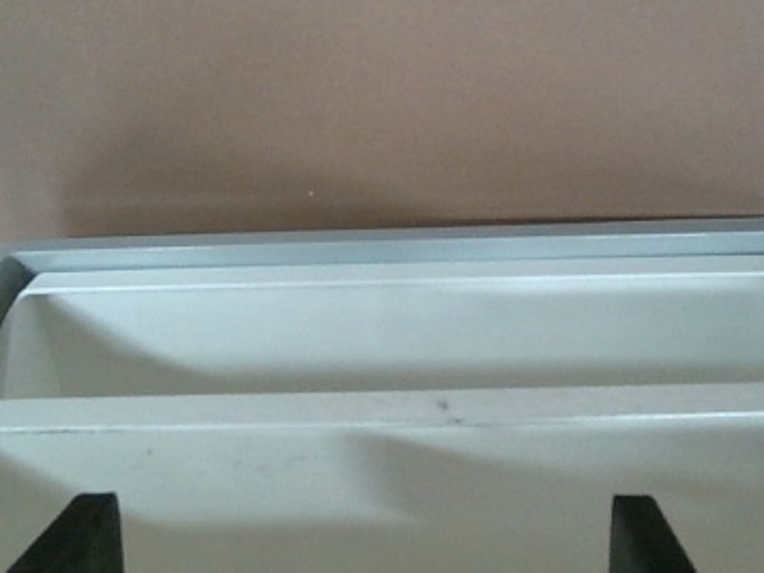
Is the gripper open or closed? Open
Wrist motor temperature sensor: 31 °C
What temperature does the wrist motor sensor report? 31 °C
How far are the pincers' tips from the point at (x=434, y=458)? ~3.5cm
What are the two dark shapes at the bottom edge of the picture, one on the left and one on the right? Gripper fingers
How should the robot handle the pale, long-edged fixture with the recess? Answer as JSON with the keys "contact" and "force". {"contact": "the long raised edge", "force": "gentle and steady"}
